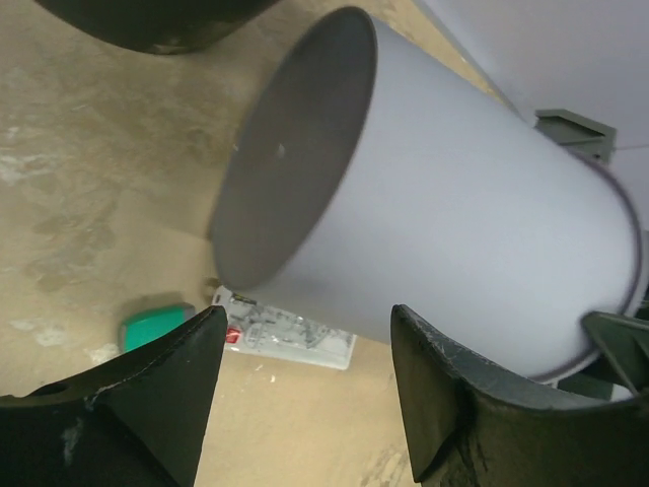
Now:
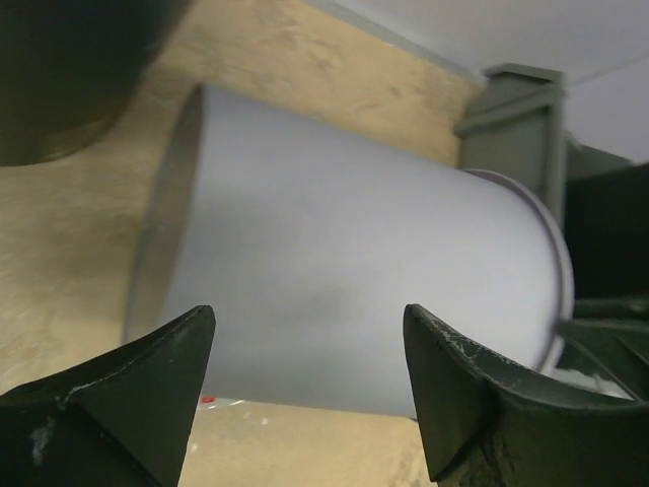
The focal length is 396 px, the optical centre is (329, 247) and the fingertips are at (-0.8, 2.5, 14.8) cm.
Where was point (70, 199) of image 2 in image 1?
[161, 98]
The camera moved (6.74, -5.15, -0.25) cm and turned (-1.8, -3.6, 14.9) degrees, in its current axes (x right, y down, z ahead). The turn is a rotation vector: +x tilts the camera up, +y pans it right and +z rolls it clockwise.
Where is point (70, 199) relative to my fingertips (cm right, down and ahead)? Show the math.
Same point in image 1: (161, 98)
Lens distortion: small
Without the rotation = (161, 98) rotated by (1.8, 3.6, -14.9) degrees = (154, 133)
Disparity in x = 154 − 70 = 84 px
Pixels from centre = 154 − 329 = -175 px
Depth = (focal length × move right − pixels from centre × move ahead) ÷ disparity = (396 × 6.74 − (-175) × (-0.25)) ÷ 84 = (2669.04 − 43.75) ÷ 84 = 2625.29 ÷ 84 = 31.3 cm
Right of the camera ≈ -20.8 cm
Down from the camera ≈ -3.8 cm
Offset = (right, down, depth) − fingertips = (-20.8, -3.8, 31.3) − (-0.8, 2.5, 14.8) = (-20.0, -6.3, 16.5) cm
If I closed now, would that point be between the fingertips? no
